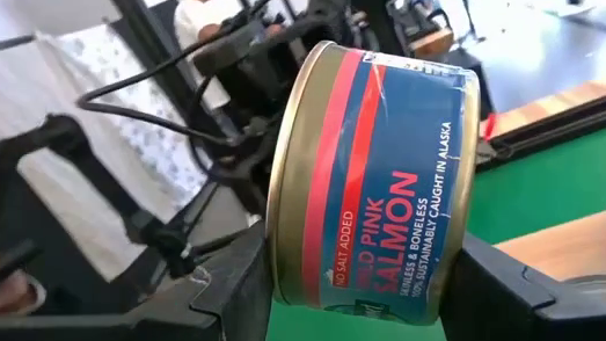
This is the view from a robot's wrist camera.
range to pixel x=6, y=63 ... 254.7 cm
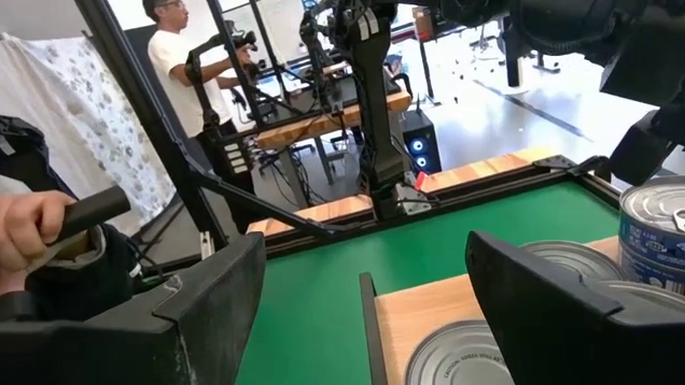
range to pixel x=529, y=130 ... 276.7 cm
